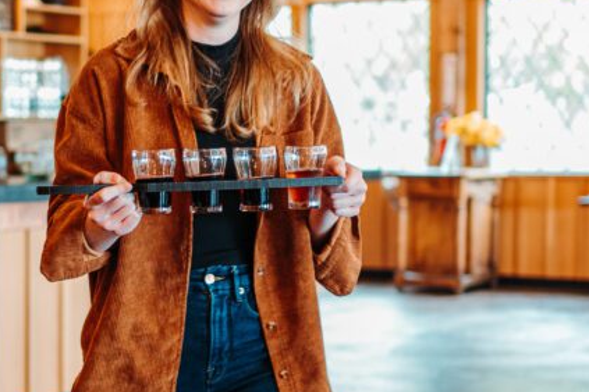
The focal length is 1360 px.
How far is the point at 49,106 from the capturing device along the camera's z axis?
9747 mm

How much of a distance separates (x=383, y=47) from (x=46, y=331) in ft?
23.1

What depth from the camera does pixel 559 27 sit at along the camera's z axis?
37.7ft

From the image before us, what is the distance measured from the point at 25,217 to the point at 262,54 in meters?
3.41

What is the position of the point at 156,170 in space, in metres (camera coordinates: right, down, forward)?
(-0.22, -0.04, 2.14)

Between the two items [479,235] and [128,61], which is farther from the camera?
[479,235]

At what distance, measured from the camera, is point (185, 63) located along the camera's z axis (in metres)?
2.24

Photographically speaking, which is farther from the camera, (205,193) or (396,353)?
(396,353)

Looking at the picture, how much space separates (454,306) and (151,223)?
808cm

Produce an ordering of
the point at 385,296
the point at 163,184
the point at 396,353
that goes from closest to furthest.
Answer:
1. the point at 163,184
2. the point at 396,353
3. the point at 385,296

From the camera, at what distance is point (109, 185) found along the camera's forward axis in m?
2.04

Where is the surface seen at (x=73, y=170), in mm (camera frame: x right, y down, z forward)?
(-364, -42, 2220)

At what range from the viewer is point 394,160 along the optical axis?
12.3 m

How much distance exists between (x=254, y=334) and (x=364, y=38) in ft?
33.5

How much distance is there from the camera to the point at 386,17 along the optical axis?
12.2 meters

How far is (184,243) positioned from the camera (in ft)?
7.11

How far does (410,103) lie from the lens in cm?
1216

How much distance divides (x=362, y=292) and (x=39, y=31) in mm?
3291

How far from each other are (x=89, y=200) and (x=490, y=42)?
32.6 feet

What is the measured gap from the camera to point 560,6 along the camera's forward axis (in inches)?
452

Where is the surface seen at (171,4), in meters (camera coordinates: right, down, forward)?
(-0.21, -0.32, 2.29)

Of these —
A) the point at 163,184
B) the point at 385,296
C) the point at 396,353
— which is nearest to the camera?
the point at 163,184

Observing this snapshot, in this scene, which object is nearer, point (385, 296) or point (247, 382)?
point (247, 382)
